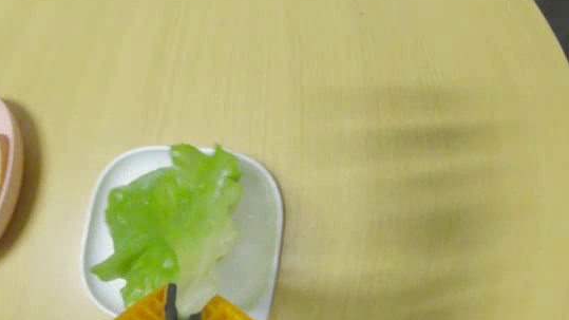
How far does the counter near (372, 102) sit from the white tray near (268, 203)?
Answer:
Measured in 3D, the distance from the white tray near (268, 203) to the counter near (372, 102) is 11.9 centimetres.
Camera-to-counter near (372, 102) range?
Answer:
The counter near (372, 102) has a depth from the camera of 26.2 centimetres.
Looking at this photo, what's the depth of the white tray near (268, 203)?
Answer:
The camera is separated from the white tray near (268, 203) by 23.0 centimetres.
